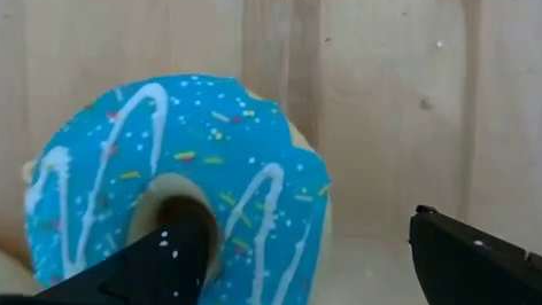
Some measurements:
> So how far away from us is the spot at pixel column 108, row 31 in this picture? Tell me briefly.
Looks like 12.0 cm.
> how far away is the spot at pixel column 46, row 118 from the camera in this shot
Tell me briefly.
Its depth is about 12.3 cm.
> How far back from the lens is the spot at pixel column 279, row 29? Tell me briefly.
Estimated at 11.6 cm.
